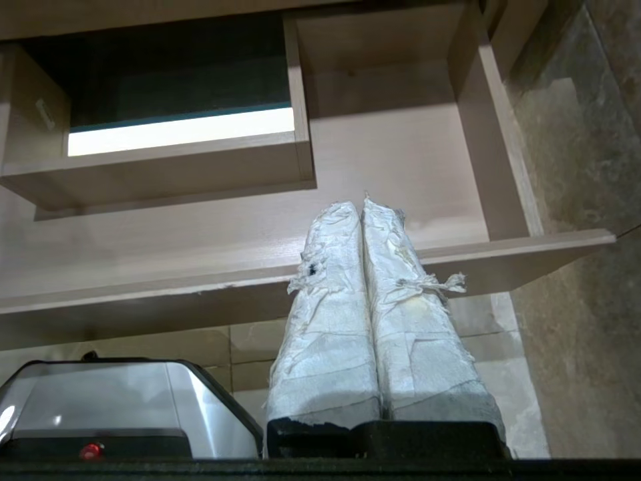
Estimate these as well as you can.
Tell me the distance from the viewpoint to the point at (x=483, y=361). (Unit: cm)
79.6cm.

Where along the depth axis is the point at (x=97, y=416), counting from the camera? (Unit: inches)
22.2in.

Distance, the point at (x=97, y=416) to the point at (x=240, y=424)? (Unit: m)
0.193m.

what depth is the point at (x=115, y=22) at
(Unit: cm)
54.4cm.

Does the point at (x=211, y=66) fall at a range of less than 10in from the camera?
No.

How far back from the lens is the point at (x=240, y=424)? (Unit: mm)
569mm.

